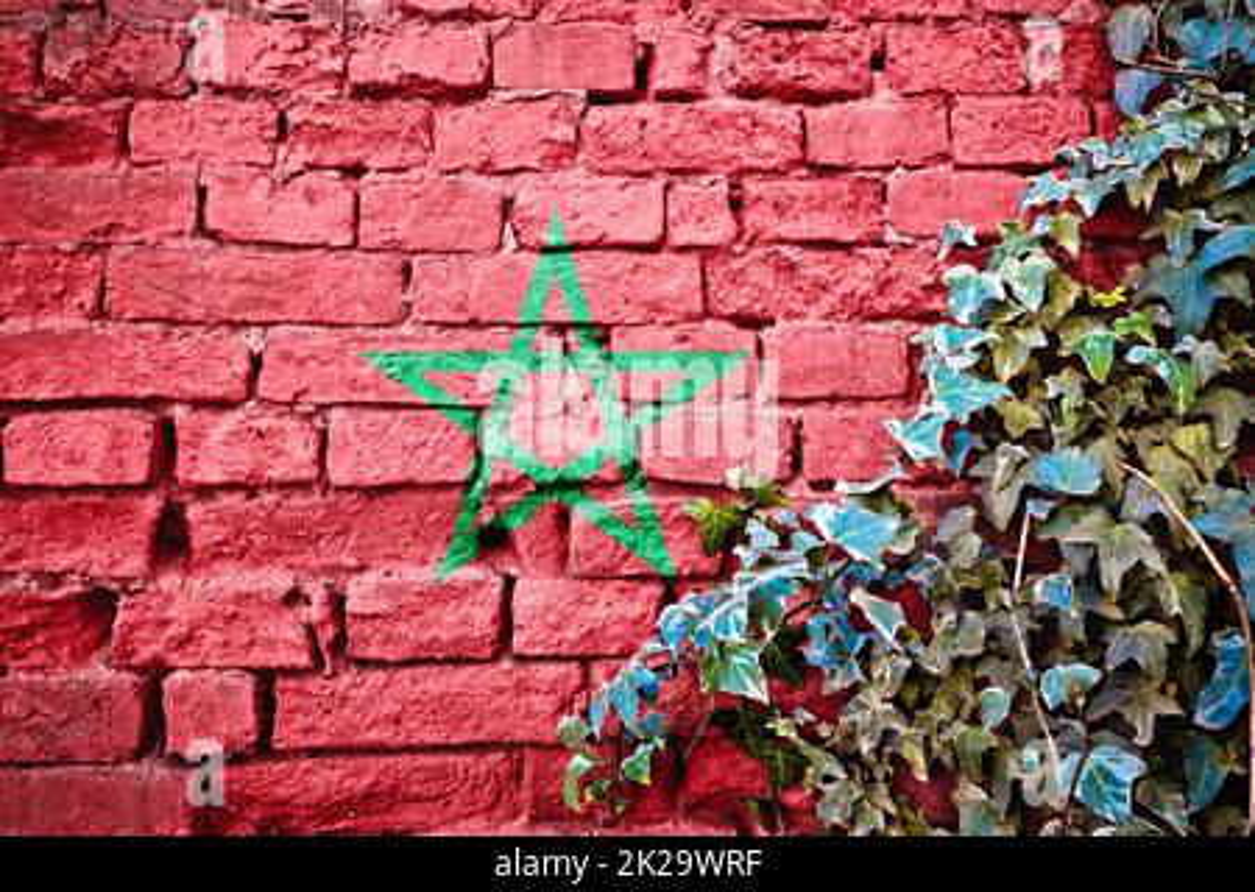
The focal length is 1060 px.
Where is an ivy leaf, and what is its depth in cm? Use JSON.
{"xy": [1105, 542], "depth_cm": 85.2}
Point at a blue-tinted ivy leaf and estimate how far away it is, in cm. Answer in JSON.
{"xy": [1105, 781], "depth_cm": 81.3}
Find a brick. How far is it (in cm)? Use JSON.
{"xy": [425, 706], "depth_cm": 88.3}
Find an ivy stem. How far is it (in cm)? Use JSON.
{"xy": [1024, 645], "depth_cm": 85.1}
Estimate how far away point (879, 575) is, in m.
0.892
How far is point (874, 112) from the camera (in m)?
0.939
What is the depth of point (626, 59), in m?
0.934
